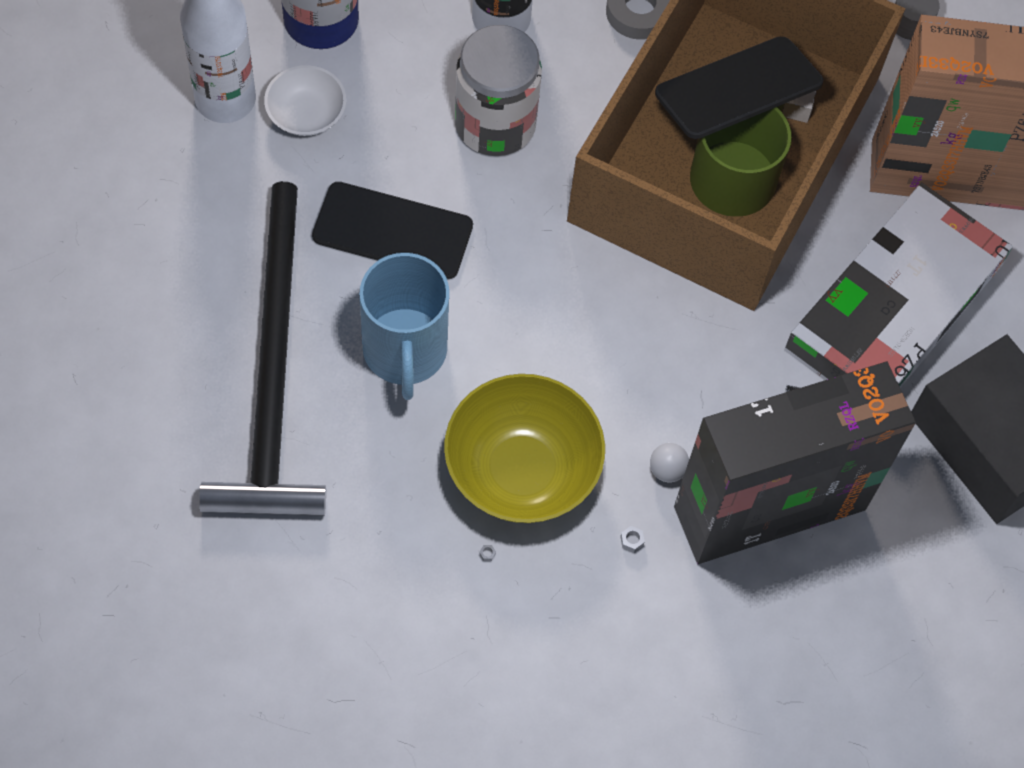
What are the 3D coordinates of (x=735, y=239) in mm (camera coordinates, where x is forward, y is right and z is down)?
(1793, 201, -130)

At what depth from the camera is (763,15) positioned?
1.995 meters

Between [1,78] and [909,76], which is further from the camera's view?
[1,78]

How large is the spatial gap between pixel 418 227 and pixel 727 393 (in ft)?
1.093

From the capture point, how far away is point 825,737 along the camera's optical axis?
1715mm

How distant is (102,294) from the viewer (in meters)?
1.862

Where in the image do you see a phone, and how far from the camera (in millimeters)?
[391, 227], 1896 millimeters

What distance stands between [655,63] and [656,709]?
2.055 feet

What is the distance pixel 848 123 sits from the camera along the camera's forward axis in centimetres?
189.5

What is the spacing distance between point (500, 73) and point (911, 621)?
2.043 ft

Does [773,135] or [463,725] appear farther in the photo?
[773,135]

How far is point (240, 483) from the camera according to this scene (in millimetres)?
1767

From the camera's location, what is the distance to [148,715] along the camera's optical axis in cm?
169.7

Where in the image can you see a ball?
(669, 462)

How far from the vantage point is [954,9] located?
204.2 centimetres

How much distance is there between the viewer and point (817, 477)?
1665 mm

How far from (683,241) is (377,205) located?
29.7 centimetres

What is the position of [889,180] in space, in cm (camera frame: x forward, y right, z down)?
(192.2, 36.5, -19.7)
